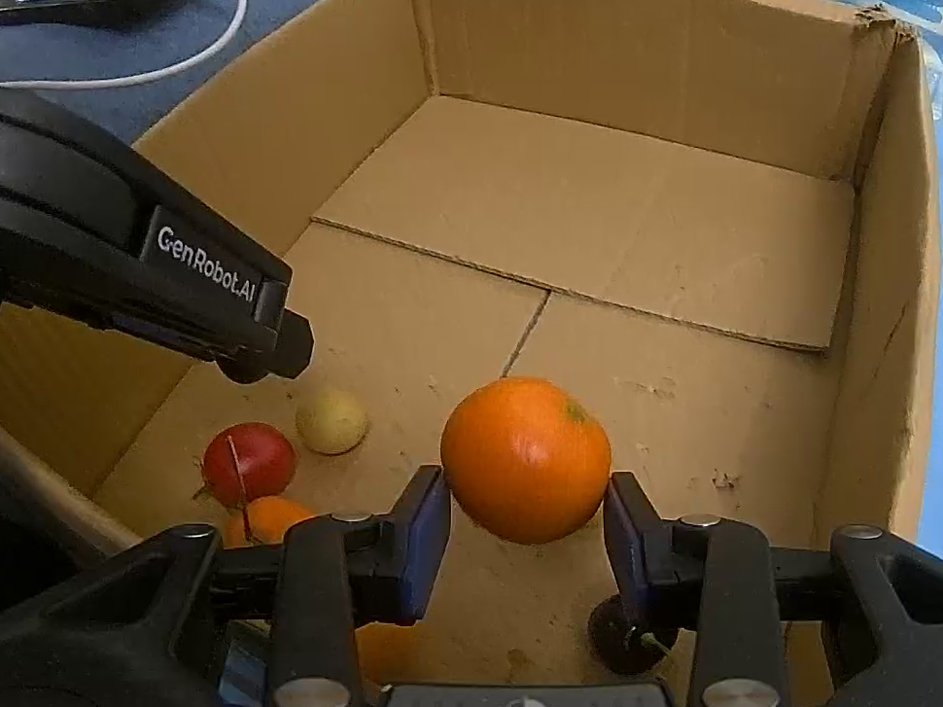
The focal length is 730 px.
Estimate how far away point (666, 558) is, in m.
0.099
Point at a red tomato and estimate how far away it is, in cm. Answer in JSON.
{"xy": [251, 460], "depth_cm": 24.5}
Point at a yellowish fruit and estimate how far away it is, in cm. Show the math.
Location: (333, 418)
Opposite edges: (321, 391), (342, 454)
Size in the image = √((342 - 321)² + (454 - 391)²) = 66 px
True size ≈ 2.5 cm
Depth = focal length · true size / size in the image = 730 · 2.5 / 66 = 27.7 cm
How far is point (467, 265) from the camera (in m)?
0.344
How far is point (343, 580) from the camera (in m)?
0.080
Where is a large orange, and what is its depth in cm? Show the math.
Location: (524, 457)
Opposite edges: (463, 399), (587, 523)
Size in the image = √((587 - 463)² + (523 - 399)²) = 175 px
True size ≈ 3.4 cm
Depth = focal length · true size / size in the image = 730 · 3.4 / 175 = 14.2 cm
